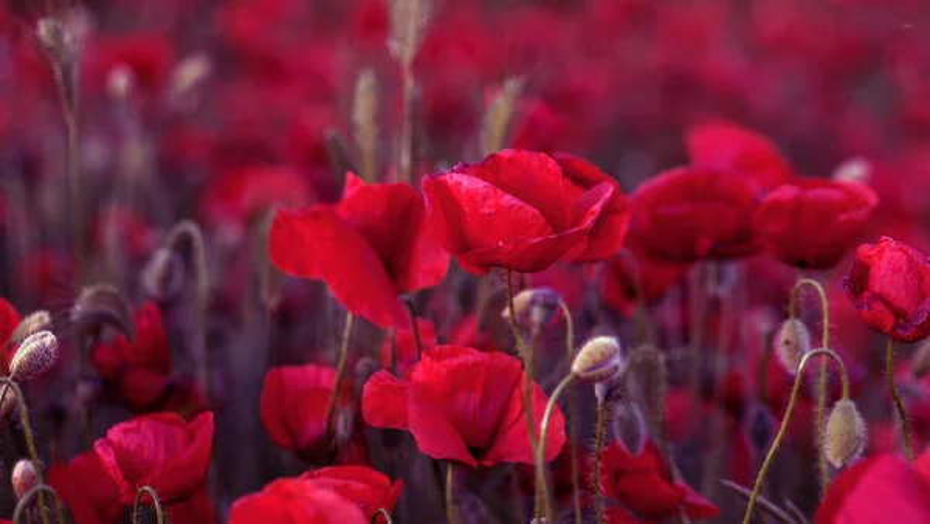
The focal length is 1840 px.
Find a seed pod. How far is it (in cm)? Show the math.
Position in the image: (843, 434)
Endpoints: (840, 467), (848, 399)
Size in the image = √((848 - 840)² + (467 - 399)²) = 68 px
Real size ≈ 2.0 cm
Depth = focal length · real size / size in the image = 1840 · 2.0 / 68 = 54.1 cm
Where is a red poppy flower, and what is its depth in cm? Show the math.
Position in the image: (462, 406)
Endpoints: (365, 388), (563, 428)
Size in the image = √((563 - 365)² + (428 - 388)²) = 202 px
Real size ≈ 5.9 cm
Depth = focal length · real size / size in the image = 1840 · 5.9 / 202 = 53.7 cm
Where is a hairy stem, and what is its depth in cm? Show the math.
Position in the image: (898, 400)
Endpoints: (888, 338), (910, 461)
Size in the image = √((910 - 888)² + (461 - 338)²) = 125 px
Real size ≈ 3.7 cm
Depth = focal length · real size / size in the image = 1840 · 3.7 / 125 = 54.5 cm
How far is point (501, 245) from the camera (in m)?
0.53
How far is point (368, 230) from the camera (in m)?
0.57
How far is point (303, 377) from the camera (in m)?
0.60
